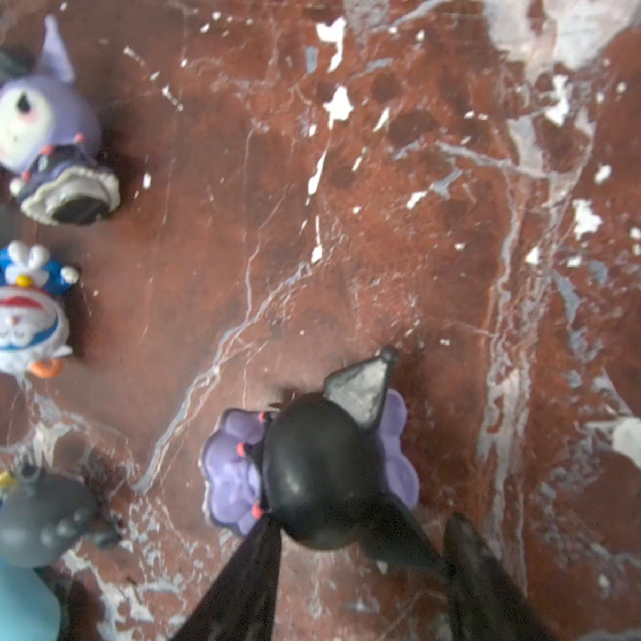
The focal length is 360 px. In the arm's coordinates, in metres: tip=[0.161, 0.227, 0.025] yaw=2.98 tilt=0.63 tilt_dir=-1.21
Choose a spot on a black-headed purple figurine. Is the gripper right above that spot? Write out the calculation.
Black-headed purple figurine: pixel (318, 471)
Spot straight below the gripper: (353, 529)
Error right in the picture ~ -0.005 m
Error up in the picture ~ 0.016 m
Picture right, in the arm's axes = (cos(yaw), sin(yaw)) = (cos(2.98), sin(2.98)) = (-0.987, 0.161)
Picture up, in the arm's axes = (-sin(yaw), cos(yaw)) = (-0.161, -0.987)
Move = error right * picture right + error up * picture up = -0.005 * (-0.987, 0.161) + 0.016 * (-0.161, -0.987) = (0.002, -0.017) m
New position = tip + move = (0.161, 0.227) + (0.002, -0.017) = (0.163, 0.210) m
Distance to move = sqrt(0.002**2 + (-0.017)**2) = 0.017 m
Lined up (within 0.02 m)? 0.017 < 0.02, so yes
